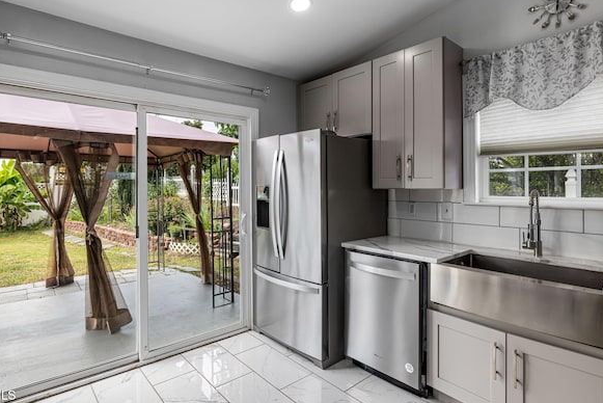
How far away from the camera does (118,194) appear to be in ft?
8.69

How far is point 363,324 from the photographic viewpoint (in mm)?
2505

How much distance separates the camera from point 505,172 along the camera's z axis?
2.48 metres

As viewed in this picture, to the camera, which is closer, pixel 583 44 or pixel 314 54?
pixel 583 44

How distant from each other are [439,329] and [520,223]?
3.07 ft

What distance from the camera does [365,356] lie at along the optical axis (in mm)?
2498

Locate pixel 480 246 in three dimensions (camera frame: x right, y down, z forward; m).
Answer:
(1.31, 0.33, 2.52)

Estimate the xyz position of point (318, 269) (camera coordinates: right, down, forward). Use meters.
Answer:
(0.13, 0.51, 2.62)

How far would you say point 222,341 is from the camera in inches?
122

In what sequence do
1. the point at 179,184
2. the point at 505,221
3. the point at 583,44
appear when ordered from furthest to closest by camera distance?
the point at 179,184 → the point at 505,221 → the point at 583,44

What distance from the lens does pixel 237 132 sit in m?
3.25

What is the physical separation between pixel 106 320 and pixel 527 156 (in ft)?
10.7

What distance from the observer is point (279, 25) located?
2.65m

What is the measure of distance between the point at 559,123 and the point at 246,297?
2.84m

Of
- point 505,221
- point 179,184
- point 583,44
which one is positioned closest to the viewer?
point 583,44

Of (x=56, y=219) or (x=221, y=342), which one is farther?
(x=221, y=342)

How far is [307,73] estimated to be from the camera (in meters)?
3.48

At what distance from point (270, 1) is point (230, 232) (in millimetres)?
1919

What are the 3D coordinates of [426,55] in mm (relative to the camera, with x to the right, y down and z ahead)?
(895, -1048, 2447)

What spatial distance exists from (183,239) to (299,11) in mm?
1997

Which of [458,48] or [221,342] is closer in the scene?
[458,48]

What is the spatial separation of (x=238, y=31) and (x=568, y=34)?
7.26 feet

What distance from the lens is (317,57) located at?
3180 mm
